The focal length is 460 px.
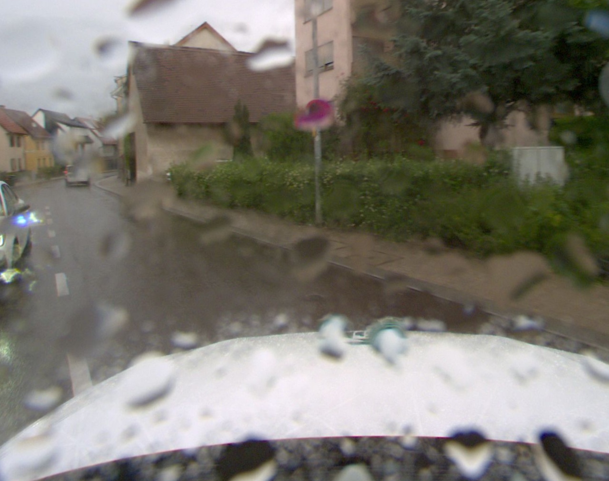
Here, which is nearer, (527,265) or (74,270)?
(527,265)

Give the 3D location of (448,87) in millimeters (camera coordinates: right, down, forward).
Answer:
(2774, -2877, 8239)

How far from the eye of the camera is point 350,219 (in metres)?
9.50

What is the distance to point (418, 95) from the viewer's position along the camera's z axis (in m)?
9.35

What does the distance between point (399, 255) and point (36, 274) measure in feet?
18.2

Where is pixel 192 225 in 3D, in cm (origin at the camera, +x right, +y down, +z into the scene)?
(-441, -69, 1939)

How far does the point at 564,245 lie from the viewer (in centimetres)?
588

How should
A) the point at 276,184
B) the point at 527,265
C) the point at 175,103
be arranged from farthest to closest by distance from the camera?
the point at 175,103, the point at 276,184, the point at 527,265

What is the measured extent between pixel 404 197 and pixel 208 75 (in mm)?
26514

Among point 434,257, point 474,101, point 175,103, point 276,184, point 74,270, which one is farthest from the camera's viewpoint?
point 175,103

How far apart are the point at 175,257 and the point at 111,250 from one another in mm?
1847

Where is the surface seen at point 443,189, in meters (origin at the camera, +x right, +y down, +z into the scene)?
(2.33, -0.83, 7.40)

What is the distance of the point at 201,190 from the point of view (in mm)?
18530

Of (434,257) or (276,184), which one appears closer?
(434,257)

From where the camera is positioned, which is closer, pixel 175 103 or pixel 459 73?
pixel 459 73

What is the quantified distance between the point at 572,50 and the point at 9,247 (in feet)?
29.6

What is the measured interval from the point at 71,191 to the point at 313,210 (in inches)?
1396

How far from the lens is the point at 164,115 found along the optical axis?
1090 inches

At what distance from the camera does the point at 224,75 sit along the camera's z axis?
102 ft

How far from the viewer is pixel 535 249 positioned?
19.4 ft

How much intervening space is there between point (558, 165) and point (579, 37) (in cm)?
218

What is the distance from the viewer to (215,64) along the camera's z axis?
103ft

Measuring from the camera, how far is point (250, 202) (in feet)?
46.0
